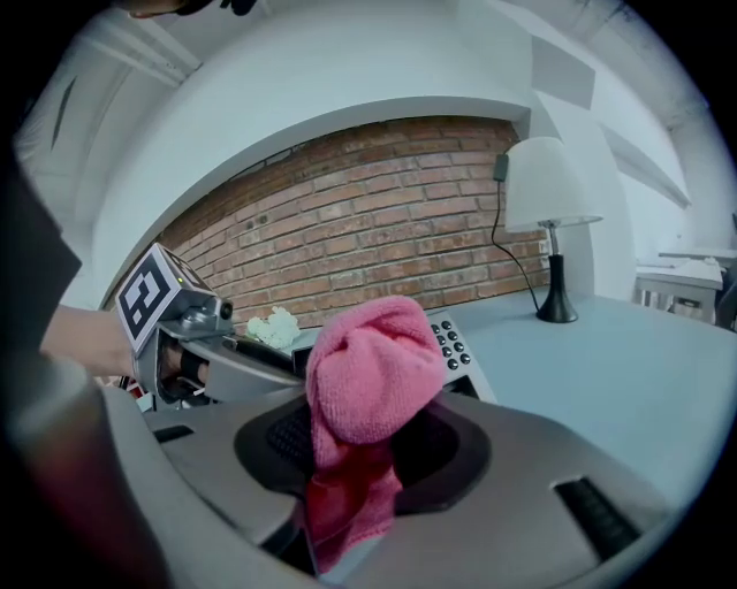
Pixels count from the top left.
distance from camera to the spot at x=513, y=191: 9.9 inches
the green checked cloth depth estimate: not in frame
viewer distance to the cloth: 2.2 inches
